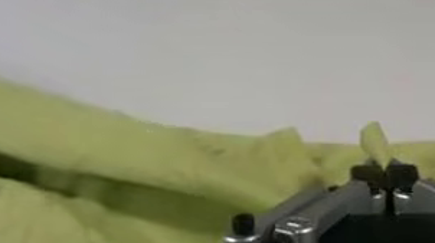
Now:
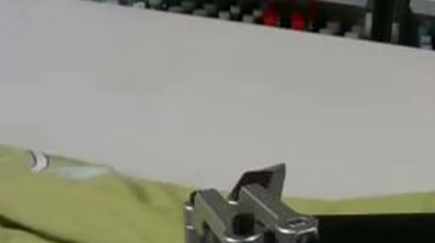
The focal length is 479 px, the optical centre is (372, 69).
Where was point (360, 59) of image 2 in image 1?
[395, 0]
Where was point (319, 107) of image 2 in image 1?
[357, 47]
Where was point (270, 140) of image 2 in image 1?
[302, 83]
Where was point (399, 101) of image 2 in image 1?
out of view
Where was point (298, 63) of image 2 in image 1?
[332, 4]
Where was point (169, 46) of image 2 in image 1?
out of view
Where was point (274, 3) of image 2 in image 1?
out of view
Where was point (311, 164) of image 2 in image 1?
[351, 109]
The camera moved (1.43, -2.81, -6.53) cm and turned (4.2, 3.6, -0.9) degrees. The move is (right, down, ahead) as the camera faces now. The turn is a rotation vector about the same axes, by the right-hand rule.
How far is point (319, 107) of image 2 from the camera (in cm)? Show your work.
Same point in image 1: (357, 47)
Lens distortion: small
Without the rotation = (357, 47) rotated by (-4.2, -3.6, 0.9) degrees = (327, 82)
Shift in y = 82 − 107 = -25 px
Pixels from centre = 82 − 69 = 13 px
Depth = (focal length × move down − pixels from centre × move ahead) ÷ shift = (479 × (-2.81) − 13 × (-6.53)) ÷ (-25) = (-1345.99 − (-84.89)) ÷ (-25) = -1261.1 ÷ (-25) = 50.4 cm
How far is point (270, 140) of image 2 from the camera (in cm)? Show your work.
Same point in image 1: (302, 83)
Lens distortion: small
Without the rotation = (302, 83) rotated by (-4.2, -3.6, 0.9) degrees = (270, 117)
Shift in y = 117 − 140 = -23 px
Pixels from centre = 117 − 69 = 48 px
Depth = (focal length × move down − pixels from centre × move ahead) ÷ shift = (479 × (-2.81) − 48 × (-6.53)) ÷ (-23) = (-1345.99 − (-313.44)) ÷ (-23) = -1032.55 ÷ (-23) = 44.9 cm
